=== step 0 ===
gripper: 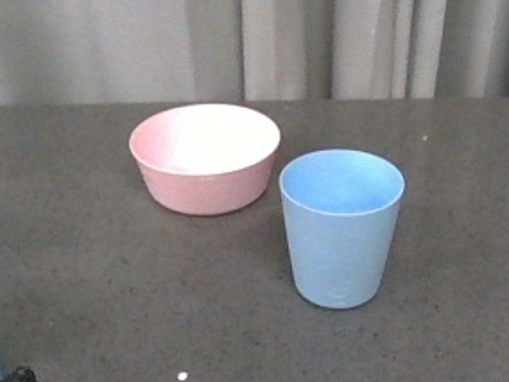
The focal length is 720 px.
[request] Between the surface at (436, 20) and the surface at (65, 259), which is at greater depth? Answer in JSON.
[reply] {"value": "surface at (436, 20)"}
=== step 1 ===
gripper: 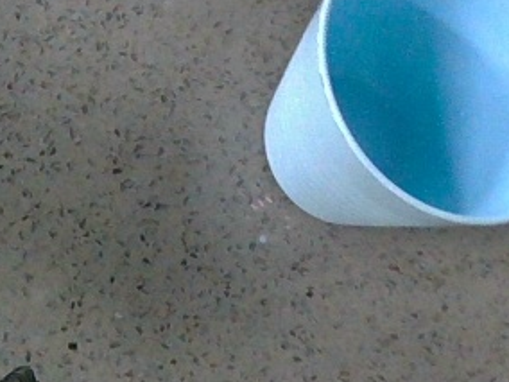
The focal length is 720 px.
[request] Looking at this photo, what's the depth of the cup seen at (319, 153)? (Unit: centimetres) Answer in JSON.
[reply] {"value_cm": 17.8}
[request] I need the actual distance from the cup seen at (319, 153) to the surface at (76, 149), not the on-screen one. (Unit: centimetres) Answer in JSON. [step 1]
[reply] {"value_cm": 8.4}
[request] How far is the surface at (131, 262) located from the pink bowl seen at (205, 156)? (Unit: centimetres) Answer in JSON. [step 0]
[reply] {"value_cm": 15.0}
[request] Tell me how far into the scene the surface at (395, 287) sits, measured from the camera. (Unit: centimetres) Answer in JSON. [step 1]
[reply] {"value_cm": 24.3}
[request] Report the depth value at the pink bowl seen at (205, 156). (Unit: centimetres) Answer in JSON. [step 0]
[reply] {"value_cm": 63.3}
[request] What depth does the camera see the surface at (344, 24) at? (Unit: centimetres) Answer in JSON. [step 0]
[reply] {"value_cm": 69.6}
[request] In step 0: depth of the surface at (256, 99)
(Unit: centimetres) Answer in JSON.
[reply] {"value_cm": 75.2}
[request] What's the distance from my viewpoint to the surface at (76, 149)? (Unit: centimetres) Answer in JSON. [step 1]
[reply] {"value_cm": 22.2}
